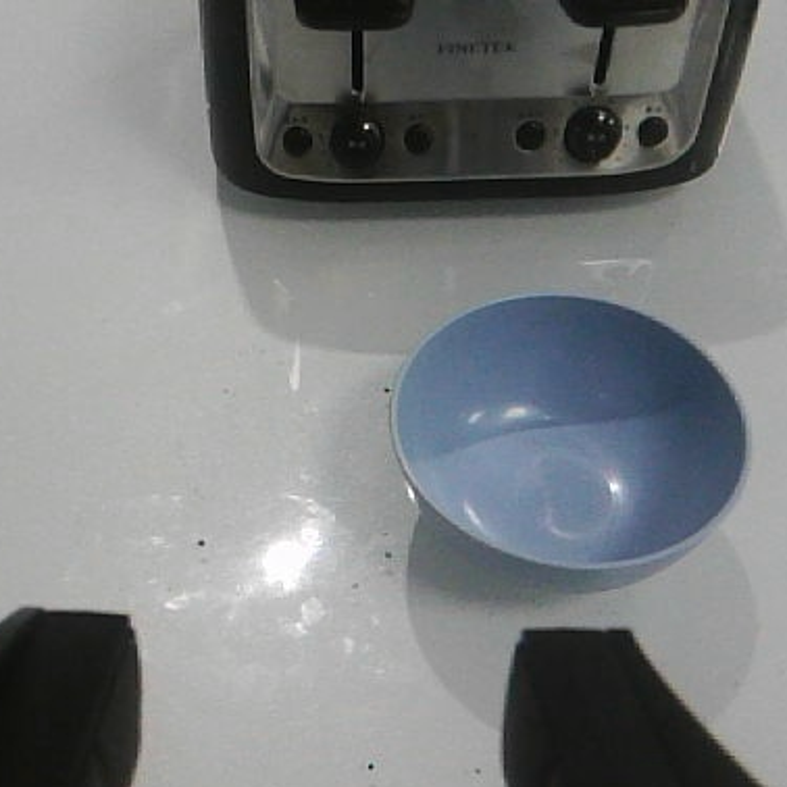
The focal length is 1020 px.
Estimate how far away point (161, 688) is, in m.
0.388
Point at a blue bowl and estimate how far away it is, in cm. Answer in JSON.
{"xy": [565, 427], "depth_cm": 45.0}
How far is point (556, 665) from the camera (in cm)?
10.5
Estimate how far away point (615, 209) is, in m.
0.544
